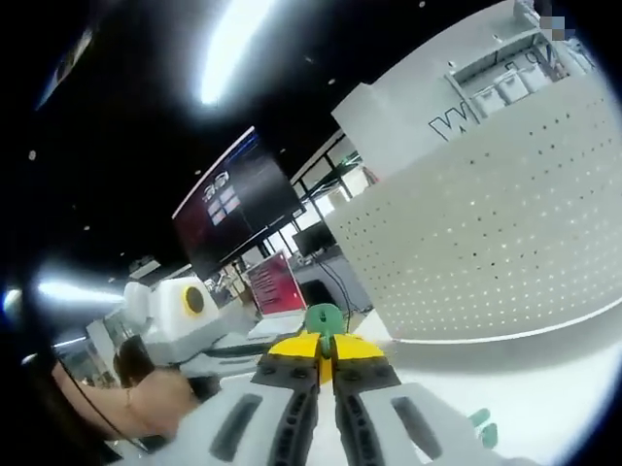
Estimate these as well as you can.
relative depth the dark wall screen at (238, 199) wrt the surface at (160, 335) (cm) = 55
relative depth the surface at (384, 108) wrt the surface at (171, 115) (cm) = 95
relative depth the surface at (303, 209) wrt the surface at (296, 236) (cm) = -241
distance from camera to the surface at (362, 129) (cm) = 261
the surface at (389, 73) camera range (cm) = 199
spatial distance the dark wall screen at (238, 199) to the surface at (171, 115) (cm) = 178
